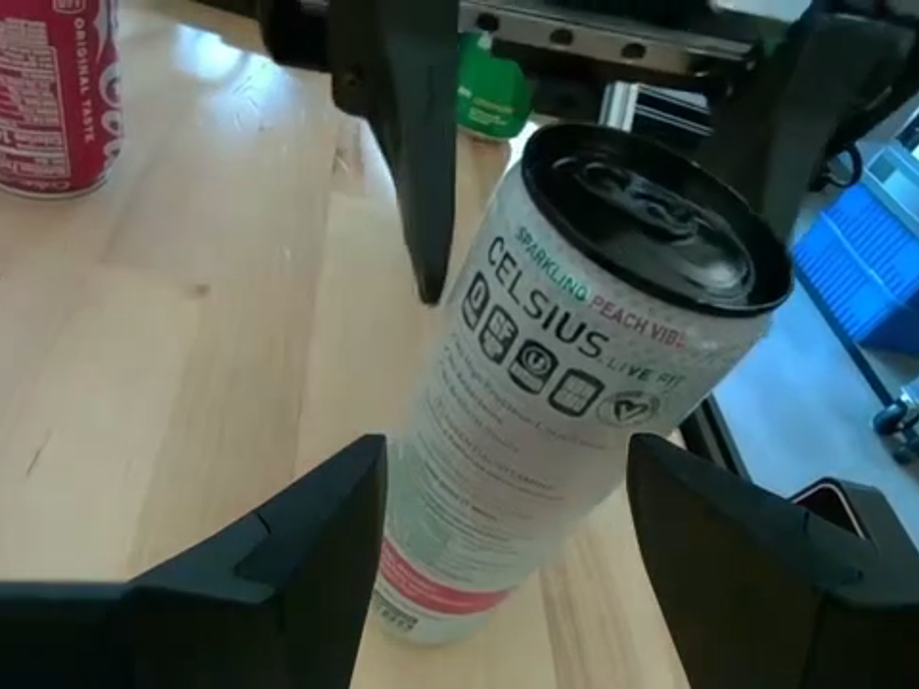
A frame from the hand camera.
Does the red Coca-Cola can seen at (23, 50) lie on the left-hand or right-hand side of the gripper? Left
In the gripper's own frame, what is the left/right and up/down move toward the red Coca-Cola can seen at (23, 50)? 16.9 cm to the left; 8.3 cm up
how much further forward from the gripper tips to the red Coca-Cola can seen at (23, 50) About 15.7 cm
